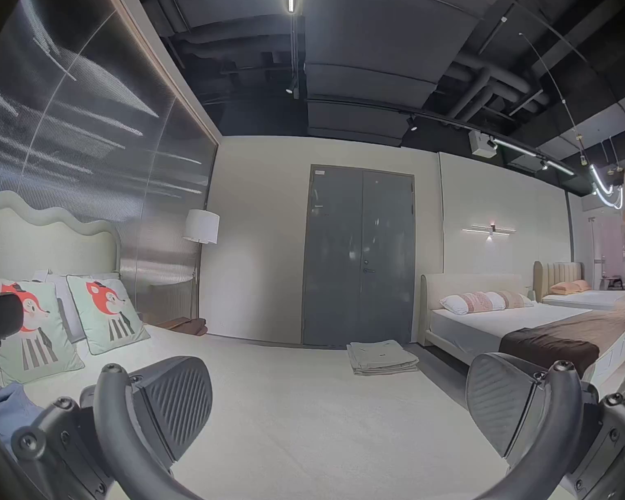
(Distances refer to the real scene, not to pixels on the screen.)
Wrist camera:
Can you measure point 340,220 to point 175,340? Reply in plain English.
Point 340,220 and point 175,340 are 2.29 m apart.

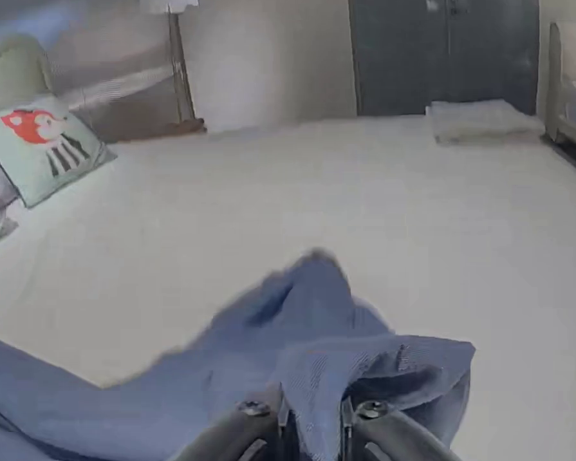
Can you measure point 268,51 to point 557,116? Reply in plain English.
Point 268,51 and point 557,116 are 2.26 m apart.

